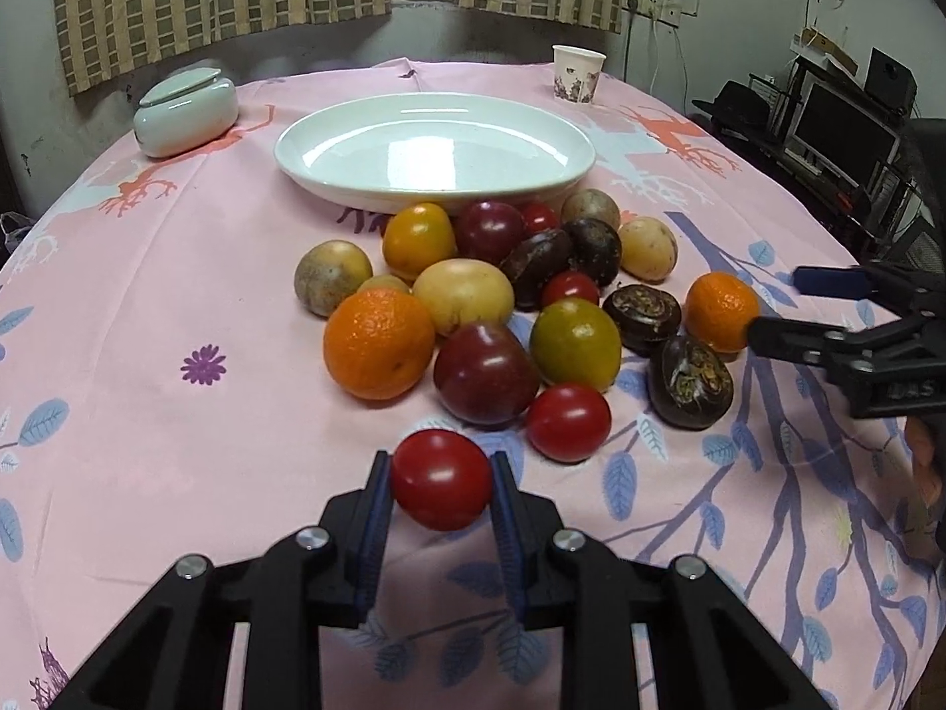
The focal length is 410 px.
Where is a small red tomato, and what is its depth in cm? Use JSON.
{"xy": [440, 474], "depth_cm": 10.4}
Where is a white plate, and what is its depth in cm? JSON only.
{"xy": [389, 153], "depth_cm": 31.3}
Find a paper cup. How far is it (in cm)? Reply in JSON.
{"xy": [577, 68], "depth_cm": 40.6}
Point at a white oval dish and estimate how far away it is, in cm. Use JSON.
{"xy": [190, 108], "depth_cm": 32.8}
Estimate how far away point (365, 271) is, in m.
0.20
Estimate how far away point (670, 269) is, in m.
0.21
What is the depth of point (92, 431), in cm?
14.6
